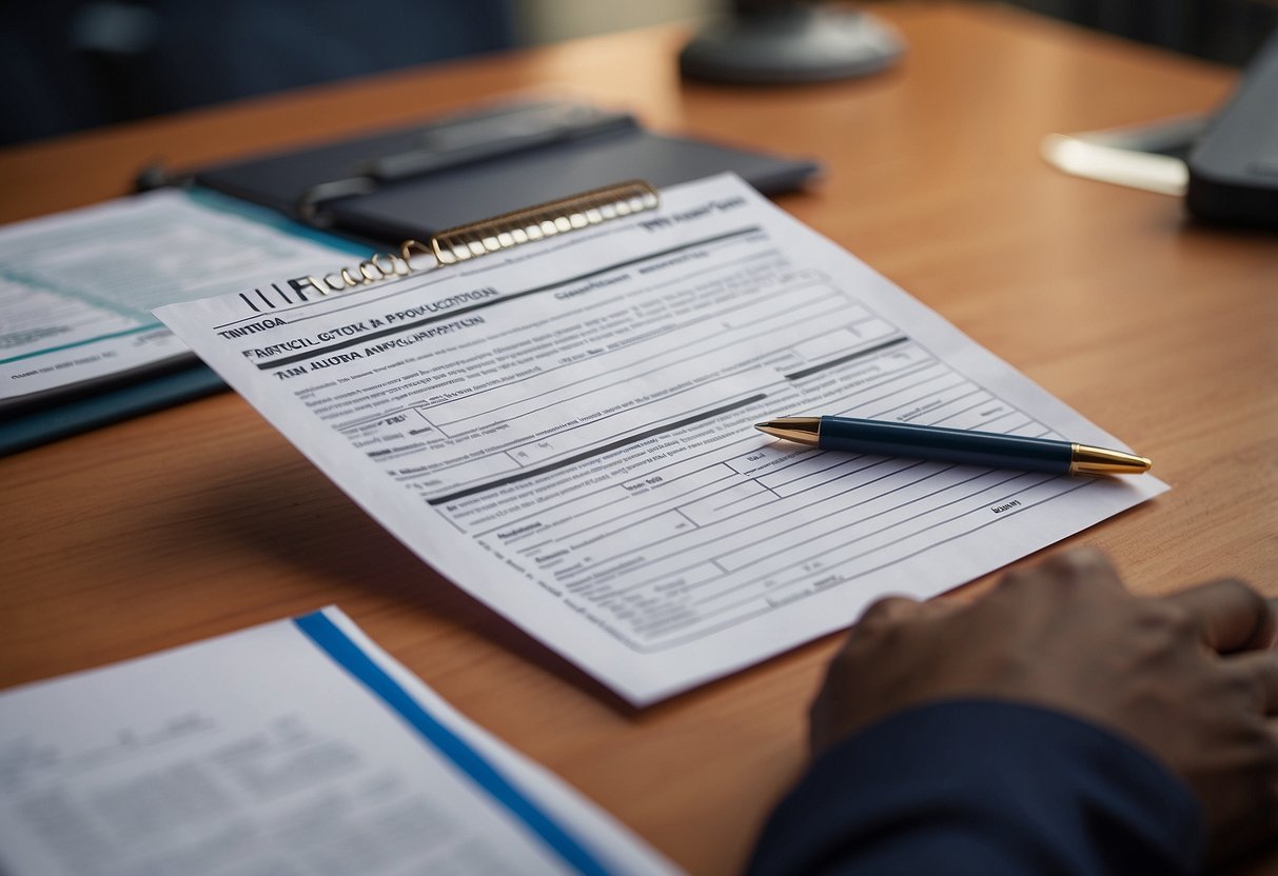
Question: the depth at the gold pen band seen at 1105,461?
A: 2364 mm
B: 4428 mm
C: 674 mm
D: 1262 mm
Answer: C

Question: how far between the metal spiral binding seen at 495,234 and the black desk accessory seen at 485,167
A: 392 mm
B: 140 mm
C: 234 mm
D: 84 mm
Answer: C

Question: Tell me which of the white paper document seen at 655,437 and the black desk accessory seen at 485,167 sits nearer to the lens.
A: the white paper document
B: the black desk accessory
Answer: A

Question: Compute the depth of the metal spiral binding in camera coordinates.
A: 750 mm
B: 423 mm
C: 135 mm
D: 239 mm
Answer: A

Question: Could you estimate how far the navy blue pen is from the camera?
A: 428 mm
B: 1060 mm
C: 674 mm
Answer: C

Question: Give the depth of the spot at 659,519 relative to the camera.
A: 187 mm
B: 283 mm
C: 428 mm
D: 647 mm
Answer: D

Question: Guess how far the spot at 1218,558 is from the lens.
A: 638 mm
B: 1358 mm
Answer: A

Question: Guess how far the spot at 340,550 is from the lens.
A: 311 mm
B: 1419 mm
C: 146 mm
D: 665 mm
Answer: D

